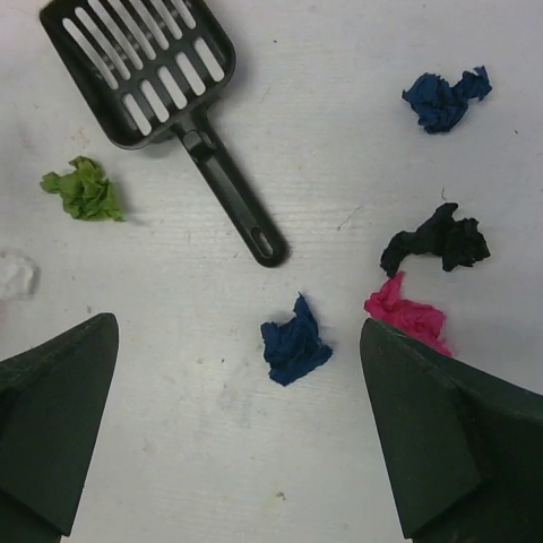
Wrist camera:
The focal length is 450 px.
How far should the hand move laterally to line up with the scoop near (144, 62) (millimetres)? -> 70 mm left.
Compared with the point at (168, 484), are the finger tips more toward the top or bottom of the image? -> Top.
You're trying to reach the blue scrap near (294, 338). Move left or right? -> Right.
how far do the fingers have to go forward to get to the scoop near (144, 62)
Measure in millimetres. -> Roughly 229 mm.
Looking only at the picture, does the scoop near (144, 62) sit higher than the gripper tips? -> Yes.
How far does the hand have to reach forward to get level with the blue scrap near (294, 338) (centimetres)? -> Roughly 6.4 cm.
